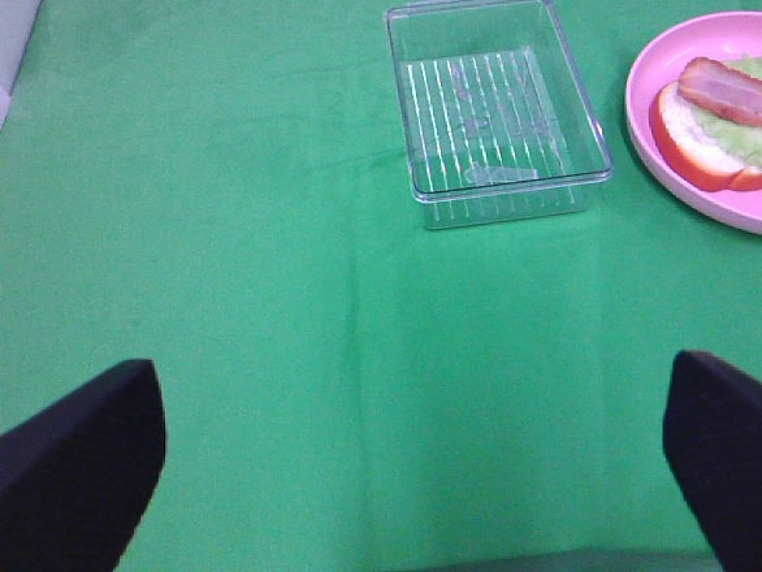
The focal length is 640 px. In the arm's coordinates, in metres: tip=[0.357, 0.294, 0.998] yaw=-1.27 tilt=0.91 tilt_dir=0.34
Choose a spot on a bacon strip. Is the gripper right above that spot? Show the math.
Bacon strip: at (741, 98)
Going straight down, the gripper lands at: (422, 549)
Offset right in the picture ≈ 0.234 m
Offset up in the picture ≈ 0.296 m
Picture right, in the arm's axes = (cos(yaw), sin(yaw)) = (cos(-1.27), sin(-1.27)) = (0.296, -0.955)
Picture up, in the arm's axes = (-sin(yaw), cos(yaw)) = (0.955, 0.296)
Move = offset right * picture right + offset up * picture up = 0.234 * (0.296, -0.955) + 0.296 * (0.955, 0.296) = (0.352, -0.136) m
Goal = tip + move = (0.357, 0.294) + (0.352, -0.136) = (0.709, 0.158) m
Distance to move = sqrt(0.352^2 + (-0.136)^2) = 0.377 m
Lined up (within 0.02 m)? 0.377 >= 0.02, so no
